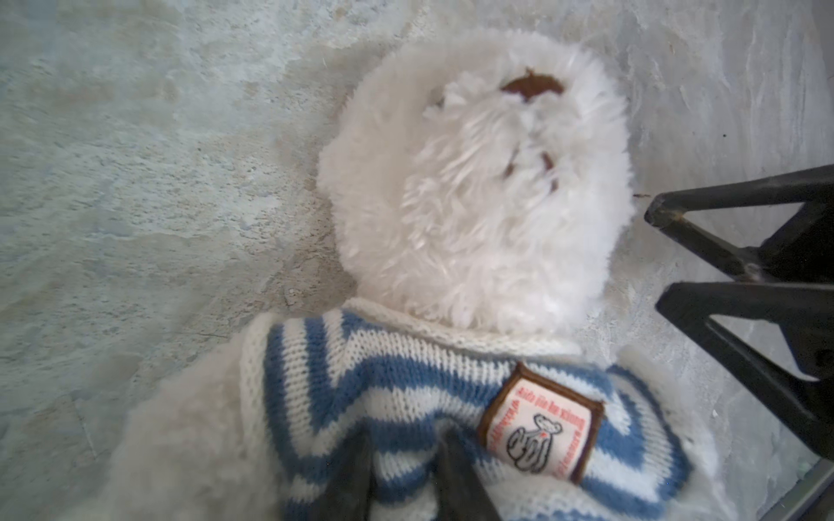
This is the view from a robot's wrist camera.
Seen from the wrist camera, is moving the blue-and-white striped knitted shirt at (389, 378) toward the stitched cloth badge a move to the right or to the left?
Right
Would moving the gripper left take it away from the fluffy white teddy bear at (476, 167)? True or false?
True
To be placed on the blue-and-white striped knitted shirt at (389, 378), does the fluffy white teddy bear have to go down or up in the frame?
Down
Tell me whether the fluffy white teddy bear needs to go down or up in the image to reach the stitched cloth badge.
Down
